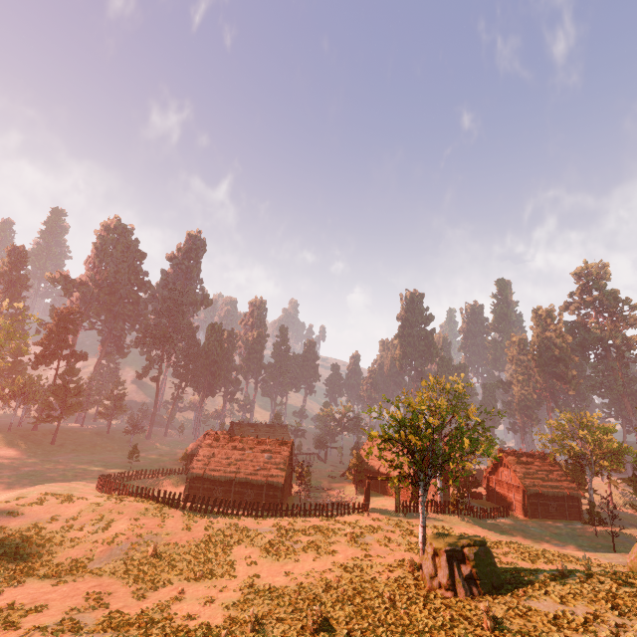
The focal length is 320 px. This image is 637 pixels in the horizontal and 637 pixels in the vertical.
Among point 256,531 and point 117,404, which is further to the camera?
point 117,404

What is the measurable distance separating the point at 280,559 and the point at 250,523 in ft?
26.0

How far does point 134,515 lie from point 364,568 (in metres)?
18.5

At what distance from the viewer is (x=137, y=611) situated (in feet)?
50.6

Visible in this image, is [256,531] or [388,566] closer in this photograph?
[388,566]

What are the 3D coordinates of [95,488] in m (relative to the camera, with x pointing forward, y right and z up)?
(34.47, -24.18, -18.37)

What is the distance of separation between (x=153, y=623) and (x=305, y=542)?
1262 cm

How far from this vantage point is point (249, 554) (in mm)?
22562

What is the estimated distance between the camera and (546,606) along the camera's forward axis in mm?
13266

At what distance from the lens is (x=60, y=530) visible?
2266cm

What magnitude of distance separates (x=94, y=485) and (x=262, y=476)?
1891 cm

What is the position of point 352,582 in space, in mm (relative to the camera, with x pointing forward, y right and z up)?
(18156, 1957, -15064)

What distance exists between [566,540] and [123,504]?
4420 centimetres

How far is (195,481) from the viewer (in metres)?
40.3

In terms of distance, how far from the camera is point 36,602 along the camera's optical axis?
602 inches

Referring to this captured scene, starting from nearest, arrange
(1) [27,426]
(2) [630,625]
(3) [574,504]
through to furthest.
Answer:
(2) [630,625], (3) [574,504], (1) [27,426]

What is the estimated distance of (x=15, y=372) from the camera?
64.6 metres

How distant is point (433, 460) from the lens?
20.2 metres

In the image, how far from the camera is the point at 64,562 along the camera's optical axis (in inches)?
760

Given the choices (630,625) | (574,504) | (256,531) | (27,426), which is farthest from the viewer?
(27,426)

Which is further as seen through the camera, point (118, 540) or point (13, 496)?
point (13, 496)

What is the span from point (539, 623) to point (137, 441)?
74.5 m

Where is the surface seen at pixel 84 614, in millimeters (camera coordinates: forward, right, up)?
(14766, -10867, -13727)
